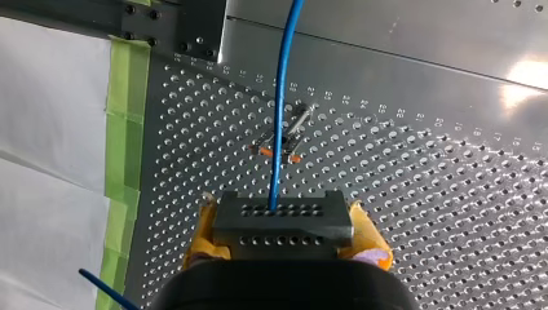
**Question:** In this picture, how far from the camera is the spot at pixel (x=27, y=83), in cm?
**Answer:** Roughly 50.9 cm.

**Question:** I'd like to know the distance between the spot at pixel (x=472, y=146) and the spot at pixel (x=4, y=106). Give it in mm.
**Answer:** 593 mm

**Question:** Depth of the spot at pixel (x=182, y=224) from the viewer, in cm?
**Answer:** Maybe 52.6 cm.

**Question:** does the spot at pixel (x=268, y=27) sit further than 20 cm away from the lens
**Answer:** Yes

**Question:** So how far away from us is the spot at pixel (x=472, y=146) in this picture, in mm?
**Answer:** Approximately 414 mm.

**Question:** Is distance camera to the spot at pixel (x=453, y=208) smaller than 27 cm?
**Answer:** No

